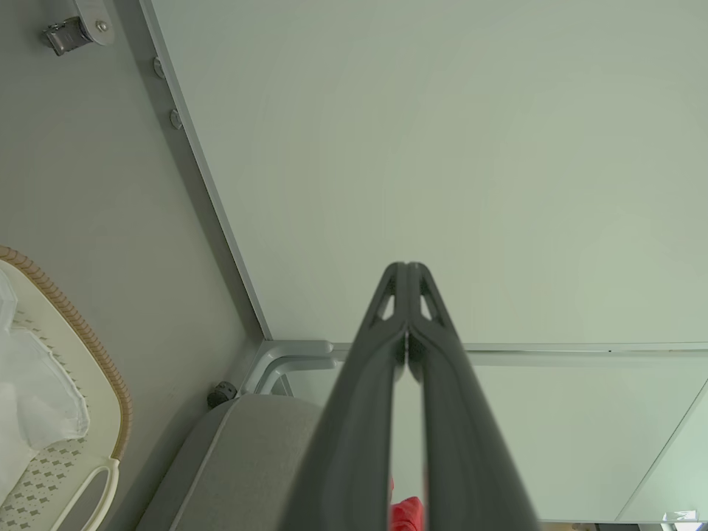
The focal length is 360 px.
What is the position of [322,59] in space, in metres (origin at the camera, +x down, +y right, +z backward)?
(-0.336, -0.049, -0.574)

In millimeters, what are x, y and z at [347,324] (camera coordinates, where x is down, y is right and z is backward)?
(145, -10, -914)

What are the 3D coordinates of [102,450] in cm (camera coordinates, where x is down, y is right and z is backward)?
(21.5, -29.2, -44.7)

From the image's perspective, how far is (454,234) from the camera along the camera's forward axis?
2.297ft

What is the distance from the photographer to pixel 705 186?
53.0cm

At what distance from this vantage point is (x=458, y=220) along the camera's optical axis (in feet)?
2.23

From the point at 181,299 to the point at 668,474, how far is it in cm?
148.4

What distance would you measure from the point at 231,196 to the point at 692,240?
903mm

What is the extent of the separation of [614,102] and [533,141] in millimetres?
130

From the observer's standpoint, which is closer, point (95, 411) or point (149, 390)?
point (95, 411)

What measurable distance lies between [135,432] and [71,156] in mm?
464

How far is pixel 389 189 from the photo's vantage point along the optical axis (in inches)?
26.81

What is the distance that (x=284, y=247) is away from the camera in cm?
81.1

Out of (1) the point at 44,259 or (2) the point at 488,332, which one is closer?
(1) the point at 44,259

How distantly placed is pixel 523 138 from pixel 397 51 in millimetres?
249

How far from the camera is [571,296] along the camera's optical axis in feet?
2.36

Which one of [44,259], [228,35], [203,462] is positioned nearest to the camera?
[44,259]

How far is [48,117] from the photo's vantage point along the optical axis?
1.689 ft

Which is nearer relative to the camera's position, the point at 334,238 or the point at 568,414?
the point at 334,238

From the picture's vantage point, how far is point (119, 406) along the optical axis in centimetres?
45.8

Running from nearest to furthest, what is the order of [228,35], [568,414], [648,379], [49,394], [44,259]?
[49,394] → [44,259] → [228,35] → [648,379] → [568,414]

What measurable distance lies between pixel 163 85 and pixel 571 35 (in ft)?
2.39

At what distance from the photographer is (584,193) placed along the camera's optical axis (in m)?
0.59
